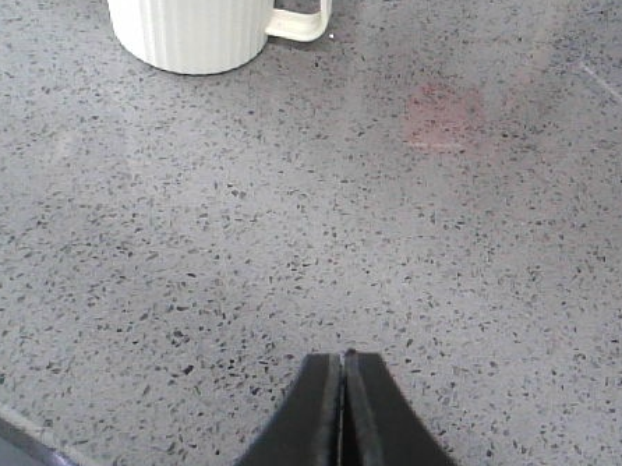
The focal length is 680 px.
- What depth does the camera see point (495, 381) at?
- 0.248 m.
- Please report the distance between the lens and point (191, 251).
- 0.266 m.
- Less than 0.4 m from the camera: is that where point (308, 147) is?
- Yes.
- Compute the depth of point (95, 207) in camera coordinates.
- 0.273 m.
